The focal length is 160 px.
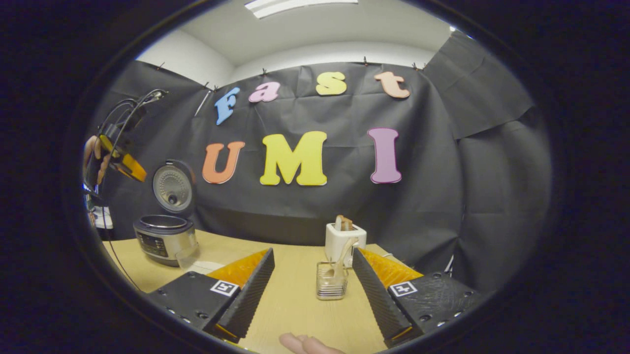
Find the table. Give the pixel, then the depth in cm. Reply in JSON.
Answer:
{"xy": [295, 290], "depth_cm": 36.7}

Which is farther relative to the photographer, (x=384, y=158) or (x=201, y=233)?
(x=201, y=233)

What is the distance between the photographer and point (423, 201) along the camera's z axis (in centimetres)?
65.9

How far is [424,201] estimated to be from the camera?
65.6cm

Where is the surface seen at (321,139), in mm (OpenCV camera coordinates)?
(51, -302, 789)

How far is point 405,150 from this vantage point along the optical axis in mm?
685

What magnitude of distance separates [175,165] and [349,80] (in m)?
1.10

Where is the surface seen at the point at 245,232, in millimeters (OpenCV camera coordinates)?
(-376, 264, 848)

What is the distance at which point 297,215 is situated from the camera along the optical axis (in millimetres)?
788

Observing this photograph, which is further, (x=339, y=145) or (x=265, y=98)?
(x=265, y=98)

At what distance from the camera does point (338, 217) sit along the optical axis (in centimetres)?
67.6

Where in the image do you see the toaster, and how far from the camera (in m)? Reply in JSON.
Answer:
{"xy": [342, 239], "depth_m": 0.505}

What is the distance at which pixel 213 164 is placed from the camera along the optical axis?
0.92 m

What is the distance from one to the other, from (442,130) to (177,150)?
71.40 inches

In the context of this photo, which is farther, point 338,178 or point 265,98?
point 265,98

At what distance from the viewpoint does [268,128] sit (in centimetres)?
87.7

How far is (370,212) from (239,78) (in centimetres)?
171.2

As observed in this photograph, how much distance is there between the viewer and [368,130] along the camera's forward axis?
2.426 feet

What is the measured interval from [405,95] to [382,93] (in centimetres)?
14.3
